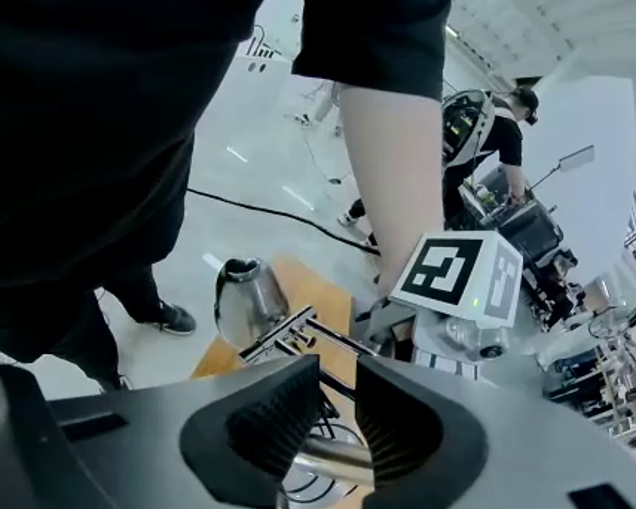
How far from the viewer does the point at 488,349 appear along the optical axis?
0.141 m

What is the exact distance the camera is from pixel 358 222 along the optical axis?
2.086 m

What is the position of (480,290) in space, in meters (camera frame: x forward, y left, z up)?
(0.126, -0.108, -0.025)

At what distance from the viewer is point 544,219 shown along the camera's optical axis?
2177 mm

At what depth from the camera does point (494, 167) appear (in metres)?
2.043

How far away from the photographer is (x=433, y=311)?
5.76 inches

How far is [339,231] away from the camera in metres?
1.882

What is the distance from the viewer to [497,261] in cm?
13.3

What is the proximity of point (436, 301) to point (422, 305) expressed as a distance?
1.0 cm

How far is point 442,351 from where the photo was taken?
0.484 ft

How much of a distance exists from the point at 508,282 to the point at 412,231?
98 mm

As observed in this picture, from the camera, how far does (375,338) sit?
19.5cm

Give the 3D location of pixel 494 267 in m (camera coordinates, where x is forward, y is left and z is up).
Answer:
(0.131, -0.124, -0.010)

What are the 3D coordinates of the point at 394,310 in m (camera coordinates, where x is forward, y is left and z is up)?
(0.172, -0.062, -0.046)
